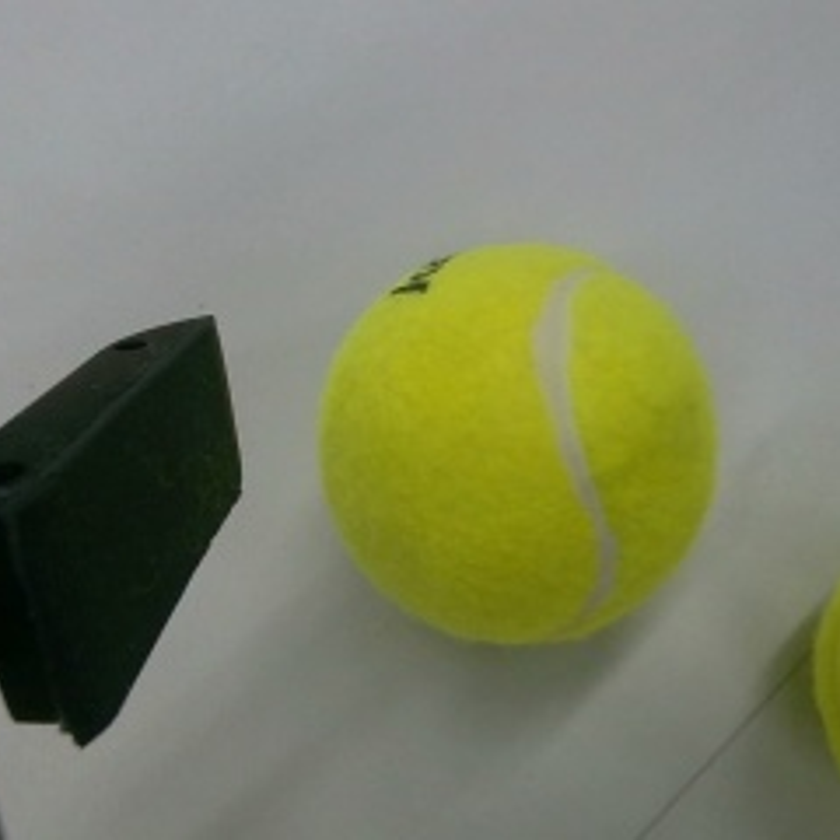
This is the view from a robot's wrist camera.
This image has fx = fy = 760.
- From this photo, how wide is the tennis ball at column 516, row 428? Round it. Say it as you would aloud.
- Six centimetres.
- Depth estimate for the tennis ball at column 516, row 428, please. Round it. Say it as you would aloud.
- Ten centimetres.
